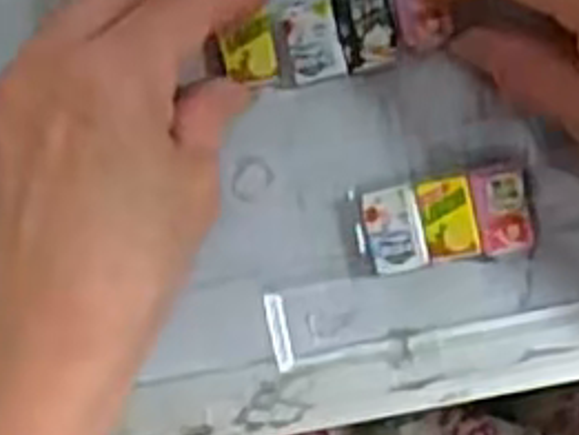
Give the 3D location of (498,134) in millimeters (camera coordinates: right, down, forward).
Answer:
(66, -26, 408)

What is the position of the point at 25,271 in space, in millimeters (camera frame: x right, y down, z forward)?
(-68, 14, 336)

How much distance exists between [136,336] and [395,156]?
115 mm

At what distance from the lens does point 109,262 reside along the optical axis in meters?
0.341

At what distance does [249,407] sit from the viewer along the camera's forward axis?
0.418 metres

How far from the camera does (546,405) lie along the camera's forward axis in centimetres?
49.0

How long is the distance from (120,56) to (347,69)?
91mm

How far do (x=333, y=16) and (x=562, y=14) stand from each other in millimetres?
86

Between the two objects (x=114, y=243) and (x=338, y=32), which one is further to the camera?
(x=338, y=32)

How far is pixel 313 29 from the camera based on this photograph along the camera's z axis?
0.412m

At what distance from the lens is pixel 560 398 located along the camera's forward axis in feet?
1.602

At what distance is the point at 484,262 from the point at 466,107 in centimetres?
5.0

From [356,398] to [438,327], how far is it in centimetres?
3.4

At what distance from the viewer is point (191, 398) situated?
0.420 metres

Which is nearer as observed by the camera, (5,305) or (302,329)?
(5,305)

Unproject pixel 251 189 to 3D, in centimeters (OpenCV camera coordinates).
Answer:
(-1.2, -0.9, 42.0)

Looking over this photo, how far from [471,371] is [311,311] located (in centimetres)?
5.5

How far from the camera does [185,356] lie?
0.422m

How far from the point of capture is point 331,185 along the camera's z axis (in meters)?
0.418

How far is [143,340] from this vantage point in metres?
0.346

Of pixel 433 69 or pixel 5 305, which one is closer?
pixel 5 305
